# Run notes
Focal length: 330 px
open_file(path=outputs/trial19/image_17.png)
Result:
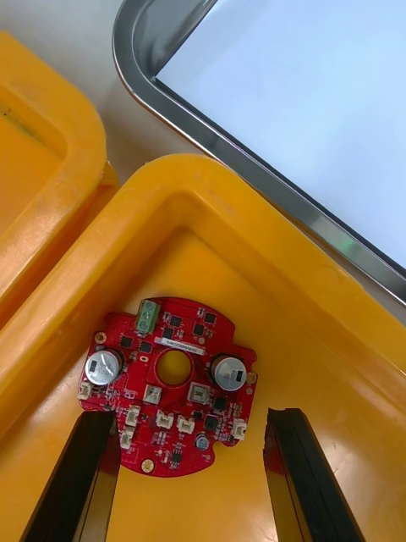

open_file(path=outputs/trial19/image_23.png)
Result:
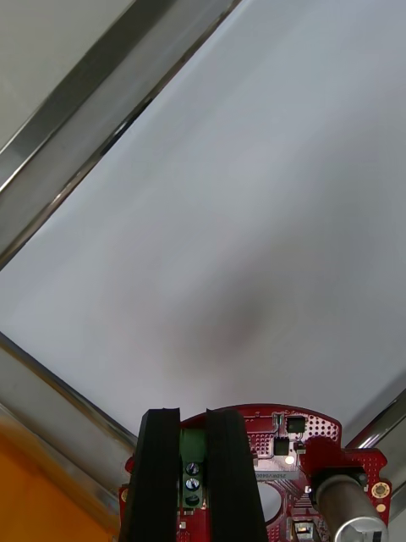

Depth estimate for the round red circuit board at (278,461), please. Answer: 11.9 cm
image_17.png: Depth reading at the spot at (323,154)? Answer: 18.9 cm
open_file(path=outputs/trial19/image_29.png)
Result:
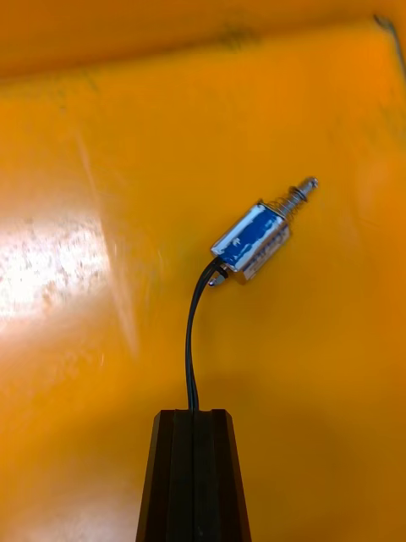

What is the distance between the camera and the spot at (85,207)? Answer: 13.4 cm
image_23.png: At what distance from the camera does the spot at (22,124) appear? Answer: 16.4 cm
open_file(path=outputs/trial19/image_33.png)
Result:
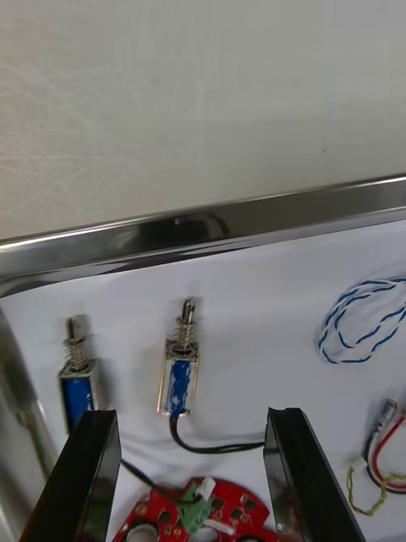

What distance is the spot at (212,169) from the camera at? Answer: 13.7 cm
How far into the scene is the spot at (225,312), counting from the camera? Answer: 15.2 cm
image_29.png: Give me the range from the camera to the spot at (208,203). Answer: 14.1 cm
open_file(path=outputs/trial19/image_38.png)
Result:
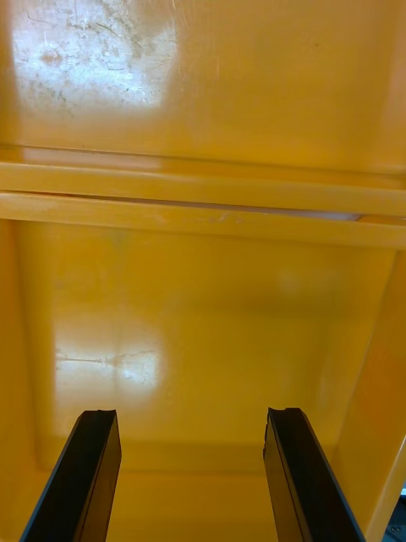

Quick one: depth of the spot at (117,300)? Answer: 27.1 cm
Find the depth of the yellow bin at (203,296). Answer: 27.3 cm
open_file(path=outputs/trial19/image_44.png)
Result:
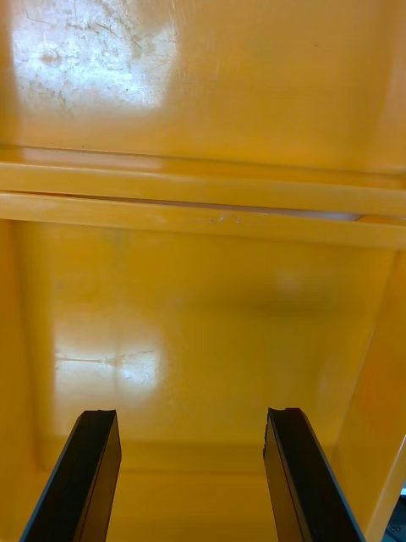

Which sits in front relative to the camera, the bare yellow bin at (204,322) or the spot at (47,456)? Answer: the bare yellow bin at (204,322)
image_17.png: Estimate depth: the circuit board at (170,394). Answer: 17.5 cm
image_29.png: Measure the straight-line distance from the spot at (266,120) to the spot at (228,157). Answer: 2.5 cm
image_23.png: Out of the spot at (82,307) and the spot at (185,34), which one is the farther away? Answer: the spot at (82,307)
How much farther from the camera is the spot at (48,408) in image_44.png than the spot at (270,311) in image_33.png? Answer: 15.3 cm
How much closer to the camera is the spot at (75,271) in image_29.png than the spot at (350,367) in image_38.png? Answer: 17.2 cm
